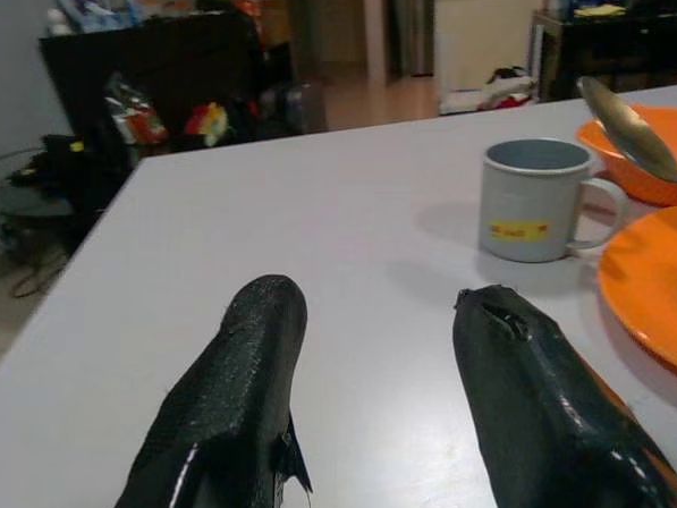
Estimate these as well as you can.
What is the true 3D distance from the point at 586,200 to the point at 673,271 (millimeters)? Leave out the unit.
128

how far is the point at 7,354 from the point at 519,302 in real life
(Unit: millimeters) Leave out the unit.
381

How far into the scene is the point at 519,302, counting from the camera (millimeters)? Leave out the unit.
83

